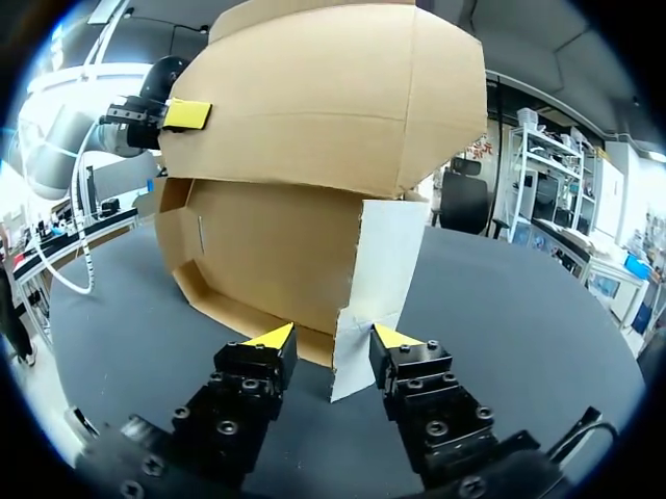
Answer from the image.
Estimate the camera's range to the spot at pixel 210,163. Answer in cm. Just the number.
12.7
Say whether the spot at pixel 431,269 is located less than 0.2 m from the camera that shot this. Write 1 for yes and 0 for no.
0
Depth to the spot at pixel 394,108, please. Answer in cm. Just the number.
8.4
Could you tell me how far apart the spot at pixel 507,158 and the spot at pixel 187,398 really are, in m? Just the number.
3.531
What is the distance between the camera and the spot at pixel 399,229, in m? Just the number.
0.091
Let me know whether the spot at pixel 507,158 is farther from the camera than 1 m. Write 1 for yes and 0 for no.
1
